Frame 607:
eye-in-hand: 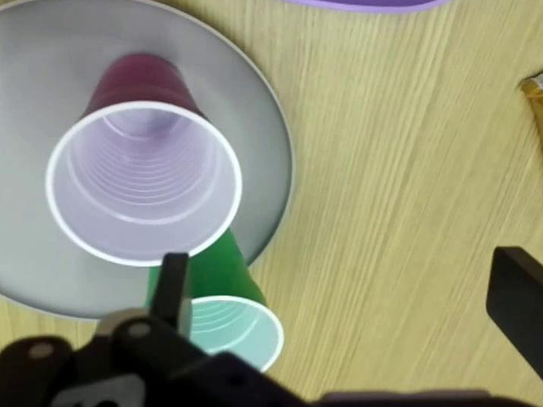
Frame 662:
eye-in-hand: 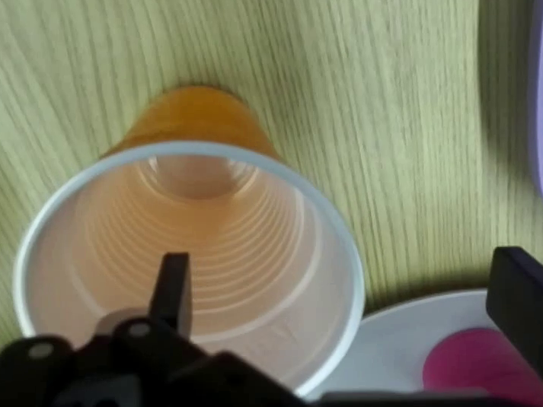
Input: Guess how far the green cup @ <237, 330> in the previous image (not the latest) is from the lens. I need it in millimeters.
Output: Roughly 388 mm.
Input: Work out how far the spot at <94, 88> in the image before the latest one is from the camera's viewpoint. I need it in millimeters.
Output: Looks like 351 mm.
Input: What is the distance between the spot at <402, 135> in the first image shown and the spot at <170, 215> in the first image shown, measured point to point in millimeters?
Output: About 198 mm.
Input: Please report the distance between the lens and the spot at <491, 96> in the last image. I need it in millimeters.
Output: Looks like 256 mm.
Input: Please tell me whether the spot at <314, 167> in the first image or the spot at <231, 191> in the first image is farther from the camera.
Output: It would be the spot at <314, 167> in the first image.
